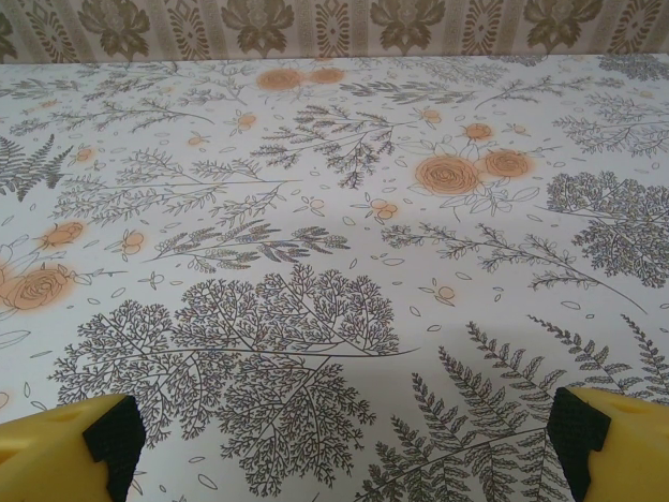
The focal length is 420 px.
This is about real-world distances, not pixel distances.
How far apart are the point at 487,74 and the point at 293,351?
29.3cm

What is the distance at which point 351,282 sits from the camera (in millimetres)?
213

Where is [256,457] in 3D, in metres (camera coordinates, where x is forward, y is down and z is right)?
(0.160, 0.079, -0.030)

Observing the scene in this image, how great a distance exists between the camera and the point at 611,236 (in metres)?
0.23

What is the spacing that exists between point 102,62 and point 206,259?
0.34m

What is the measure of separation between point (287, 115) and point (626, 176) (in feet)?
0.77

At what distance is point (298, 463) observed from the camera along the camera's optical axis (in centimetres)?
15.8

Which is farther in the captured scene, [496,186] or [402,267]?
[496,186]

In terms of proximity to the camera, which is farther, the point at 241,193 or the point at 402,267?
the point at 241,193

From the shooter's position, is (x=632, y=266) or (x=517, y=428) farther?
(x=632, y=266)

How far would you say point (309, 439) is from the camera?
0.16 m

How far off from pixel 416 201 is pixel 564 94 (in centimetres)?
17.7

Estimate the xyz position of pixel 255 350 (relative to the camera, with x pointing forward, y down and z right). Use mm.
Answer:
(191, 45, -36)

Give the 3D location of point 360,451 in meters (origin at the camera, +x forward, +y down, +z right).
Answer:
(0.160, 0.077, 0.010)

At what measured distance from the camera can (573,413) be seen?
85 millimetres

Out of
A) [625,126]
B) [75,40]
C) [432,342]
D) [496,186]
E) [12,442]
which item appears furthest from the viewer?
[75,40]

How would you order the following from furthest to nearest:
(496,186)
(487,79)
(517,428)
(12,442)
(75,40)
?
(75,40), (487,79), (496,186), (517,428), (12,442)

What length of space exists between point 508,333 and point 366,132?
0.577ft

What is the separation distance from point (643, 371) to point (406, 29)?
0.34 metres

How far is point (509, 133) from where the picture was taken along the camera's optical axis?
293 mm

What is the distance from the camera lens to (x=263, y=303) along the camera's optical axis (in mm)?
208

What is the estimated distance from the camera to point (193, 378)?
18.3 cm

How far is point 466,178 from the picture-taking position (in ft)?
0.86
